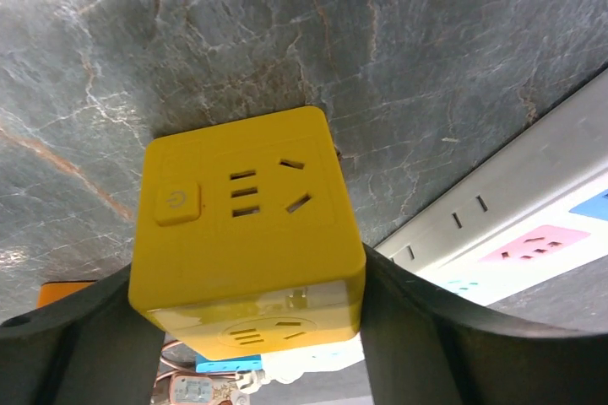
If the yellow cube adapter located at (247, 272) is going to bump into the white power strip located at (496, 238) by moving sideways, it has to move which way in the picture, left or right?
right
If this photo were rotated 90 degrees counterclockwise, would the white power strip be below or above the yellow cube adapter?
above
